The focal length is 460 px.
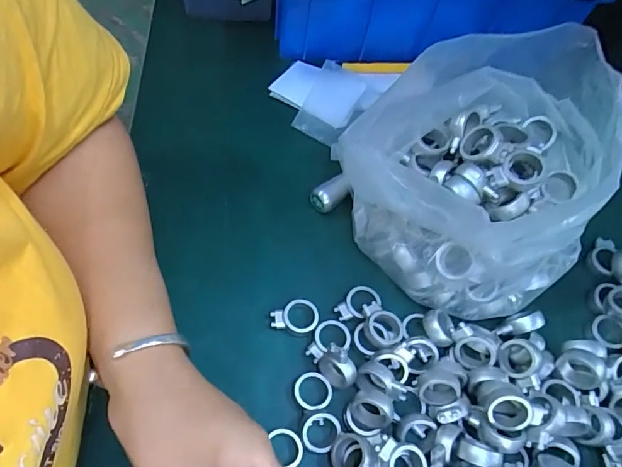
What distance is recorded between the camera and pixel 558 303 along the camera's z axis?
1.254 ft

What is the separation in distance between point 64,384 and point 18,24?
6.37 inches

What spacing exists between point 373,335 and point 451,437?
0.079 m

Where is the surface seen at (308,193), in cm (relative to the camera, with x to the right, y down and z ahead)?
(-0.5, -3.1, 38.6)

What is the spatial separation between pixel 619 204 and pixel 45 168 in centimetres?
49.7

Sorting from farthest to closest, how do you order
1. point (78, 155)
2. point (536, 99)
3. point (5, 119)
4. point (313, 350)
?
point (536, 99) > point (313, 350) > point (78, 155) > point (5, 119)

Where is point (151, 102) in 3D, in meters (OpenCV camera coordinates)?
(-0.145, -0.115, 0.404)

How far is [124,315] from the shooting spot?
0.749 feet

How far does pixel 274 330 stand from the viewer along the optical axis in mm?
327

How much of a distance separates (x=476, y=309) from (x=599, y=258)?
117mm

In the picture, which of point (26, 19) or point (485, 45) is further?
point (485, 45)

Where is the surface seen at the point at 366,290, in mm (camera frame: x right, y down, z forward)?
(39, 44, 344)

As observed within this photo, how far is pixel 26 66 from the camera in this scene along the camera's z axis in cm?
19.3

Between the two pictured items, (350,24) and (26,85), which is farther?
(350,24)

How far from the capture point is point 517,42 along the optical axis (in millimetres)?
339

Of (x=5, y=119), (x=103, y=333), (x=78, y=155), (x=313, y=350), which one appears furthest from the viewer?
(x=313, y=350)

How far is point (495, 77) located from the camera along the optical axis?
35.2 centimetres

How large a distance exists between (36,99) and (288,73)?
0.280 meters

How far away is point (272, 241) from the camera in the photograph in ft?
1.199

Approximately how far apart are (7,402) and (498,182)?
0.298 meters

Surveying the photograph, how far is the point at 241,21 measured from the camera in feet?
1.608

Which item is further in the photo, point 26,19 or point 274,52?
point 274,52

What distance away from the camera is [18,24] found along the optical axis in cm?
19.2
